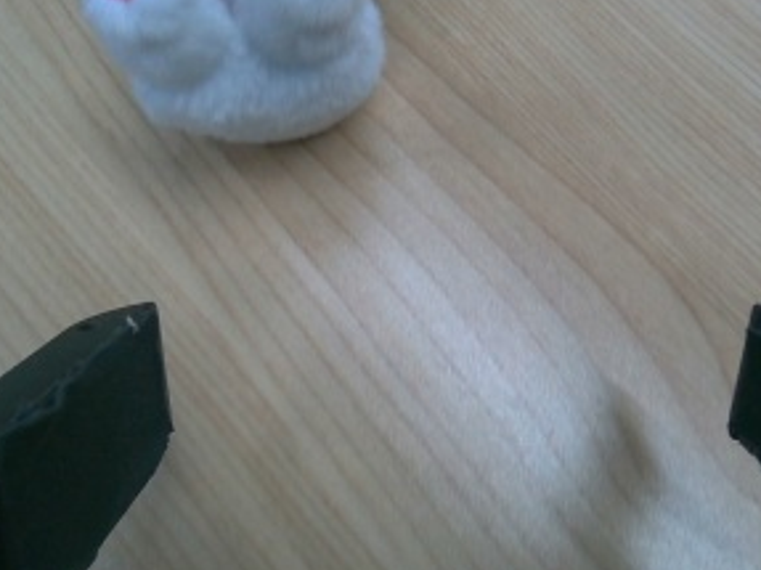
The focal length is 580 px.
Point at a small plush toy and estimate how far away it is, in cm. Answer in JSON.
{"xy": [247, 49], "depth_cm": 10.9}
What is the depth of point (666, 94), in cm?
15.0
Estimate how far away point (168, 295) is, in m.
0.127
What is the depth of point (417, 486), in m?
0.114
